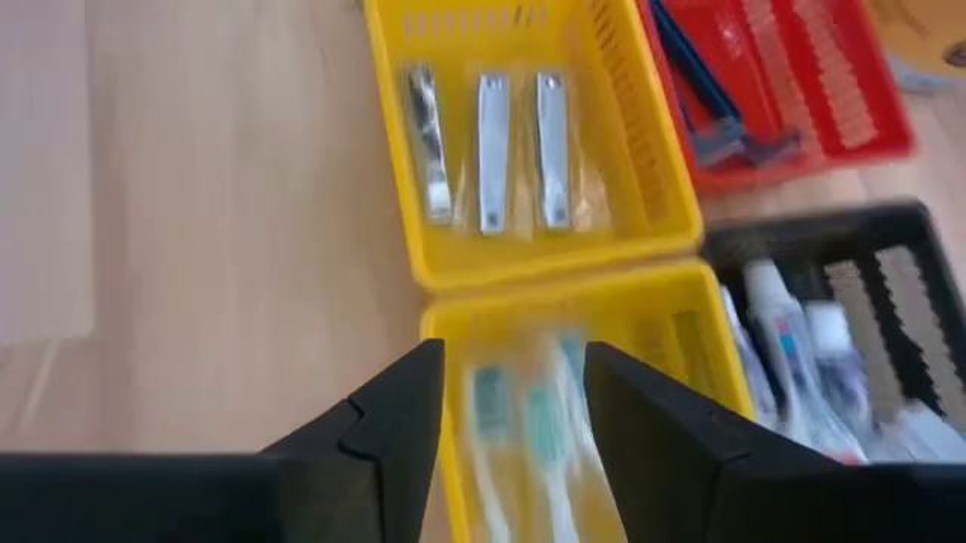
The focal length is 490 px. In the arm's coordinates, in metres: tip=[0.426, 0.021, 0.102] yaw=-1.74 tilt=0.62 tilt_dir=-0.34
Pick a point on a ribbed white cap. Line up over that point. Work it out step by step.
Ribbed white cap: pixel (826, 317)
Going straight down, the gripper lands at: (481, 376)
Gap right in the picture ≈ 0.161 m
Gap up in the picture ≈ 0.029 m
Picture right, in the arm's axes = (cos(yaw), sin(yaw)) = (cos(-1.74), sin(-1.74)) = (-0.168, -0.986)
Picture up, in the arm's axes = (-sin(yaw), cos(yaw)) = (0.986, -0.168)
Move = gap right × picture right + gap up × picture up = 0.161 × (-0.168, -0.986) + 0.029 × (0.986, -0.168) = (0.002, -0.164) m
New position = tip + move = (0.426, 0.021) + (0.002, -0.164) = (0.428, -0.143) m
Length of the move = √(0.002² + (-0.164)²) = 0.164 m
Lined up before moving (within 0.02 m)? 0.164 ≥ 0.02, so no
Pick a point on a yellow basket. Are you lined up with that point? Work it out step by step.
Yellow basket: pixel (578, 35)
Going straight down, the gripper lands at: (481, 376)
Gap right in the picture ≈ 0.050 m
Gap up in the picture ≈ 0.170 m
Picture right, in the arm's axes = (cos(yaw), sin(yaw)) = (cos(-1.74), sin(-1.74)) = (-0.168, -0.986)
Picture up, in the arm's axes = (-sin(yaw), cos(yaw)) = (0.986, -0.168)
Move = gap right × picture right + gap up × picture up = 0.050 × (-0.168, -0.986) + 0.170 × (0.986, -0.168) = (0.159, -0.078) m
New position = tip + move = (0.426, 0.021) + (0.159, -0.078) = (0.585, -0.057) m
Length of the move = √(0.159² + (-0.078)²) = 0.177 m
Lined up (within 0.02 m)? 0.177 ≥ 0.02, so no
